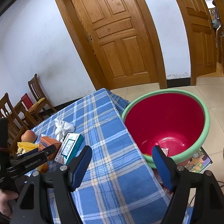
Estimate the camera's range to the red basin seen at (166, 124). 15.6 inches
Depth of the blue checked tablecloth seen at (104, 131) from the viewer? 10.3 inches
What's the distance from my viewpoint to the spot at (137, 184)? 5.4 inches
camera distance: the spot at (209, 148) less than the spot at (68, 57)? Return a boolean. true
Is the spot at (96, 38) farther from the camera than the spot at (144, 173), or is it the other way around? the spot at (96, 38)
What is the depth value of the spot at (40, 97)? 66.5 inches
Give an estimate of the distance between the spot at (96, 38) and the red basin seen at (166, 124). 57.3 inches
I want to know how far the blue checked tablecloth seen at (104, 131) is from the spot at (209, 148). 31.5 inches
